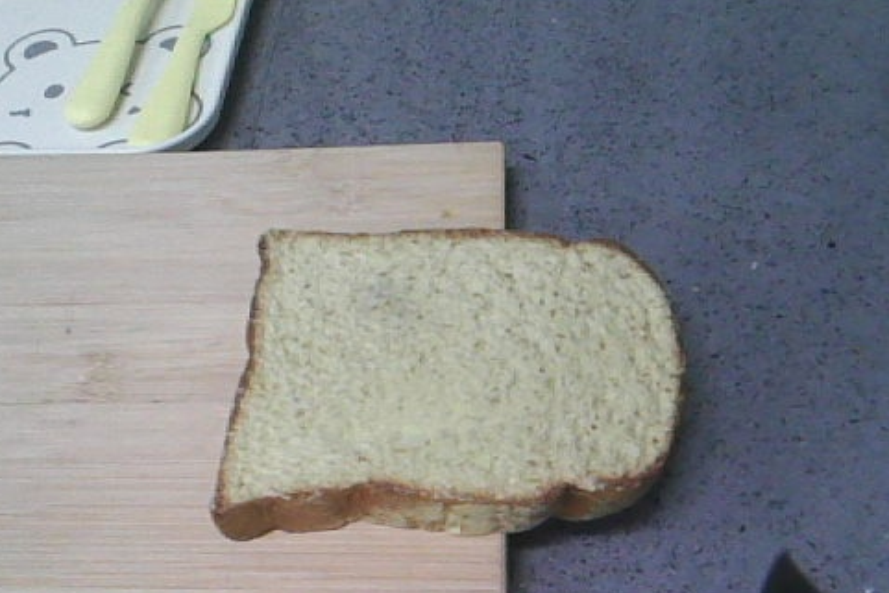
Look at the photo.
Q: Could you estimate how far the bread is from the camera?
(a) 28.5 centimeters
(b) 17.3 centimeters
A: a
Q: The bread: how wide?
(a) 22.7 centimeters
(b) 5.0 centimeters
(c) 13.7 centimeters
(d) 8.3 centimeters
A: c
